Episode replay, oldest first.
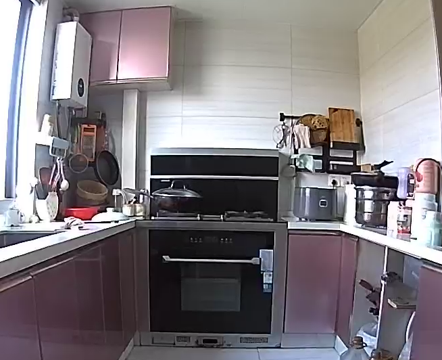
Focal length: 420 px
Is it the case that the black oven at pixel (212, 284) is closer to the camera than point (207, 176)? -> yes
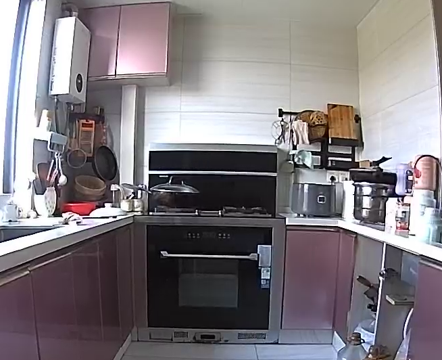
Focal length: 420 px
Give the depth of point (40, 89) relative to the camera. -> Close to 2.32 m.
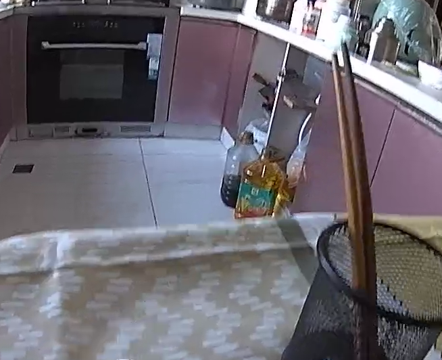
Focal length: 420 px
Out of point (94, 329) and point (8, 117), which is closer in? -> It's point (94, 329).
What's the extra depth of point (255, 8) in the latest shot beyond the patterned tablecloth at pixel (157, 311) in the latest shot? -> Close to 1.88 m.
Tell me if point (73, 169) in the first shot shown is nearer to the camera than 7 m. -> yes
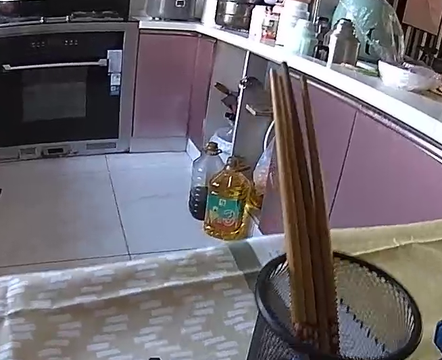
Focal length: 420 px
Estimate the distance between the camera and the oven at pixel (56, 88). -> 2.15 m.
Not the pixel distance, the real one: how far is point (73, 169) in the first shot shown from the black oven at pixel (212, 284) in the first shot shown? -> Close to 1.21 m.
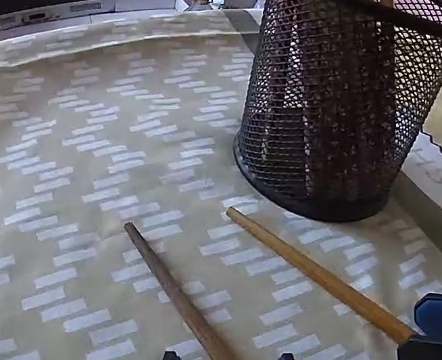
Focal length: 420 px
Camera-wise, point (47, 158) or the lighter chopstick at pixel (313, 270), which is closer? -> The lighter chopstick at pixel (313, 270).
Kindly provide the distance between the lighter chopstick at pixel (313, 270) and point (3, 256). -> Best guess: 0.12 m.
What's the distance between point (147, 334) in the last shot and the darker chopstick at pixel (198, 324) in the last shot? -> 0.02 m
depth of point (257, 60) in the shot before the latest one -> About 1.69 m.
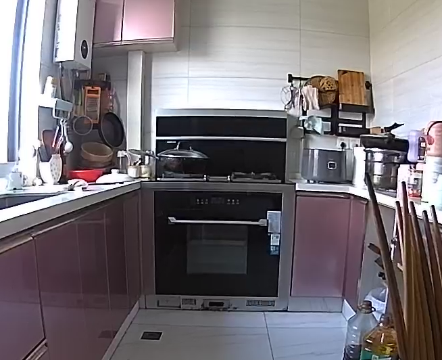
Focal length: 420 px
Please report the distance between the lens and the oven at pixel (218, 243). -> It's roughly 2.45 m from the lens.
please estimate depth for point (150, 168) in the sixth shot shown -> Estimated at 2.78 m.
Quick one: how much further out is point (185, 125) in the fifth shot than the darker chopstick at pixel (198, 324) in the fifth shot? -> Estimated 0.08 m.
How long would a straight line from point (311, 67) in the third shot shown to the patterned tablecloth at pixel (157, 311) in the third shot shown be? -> It comes to 1.46 m.
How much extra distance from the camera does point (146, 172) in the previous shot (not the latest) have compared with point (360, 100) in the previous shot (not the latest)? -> About 0.04 m further away.
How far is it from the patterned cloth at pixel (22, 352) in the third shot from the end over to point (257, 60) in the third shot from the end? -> approx 1.60 m
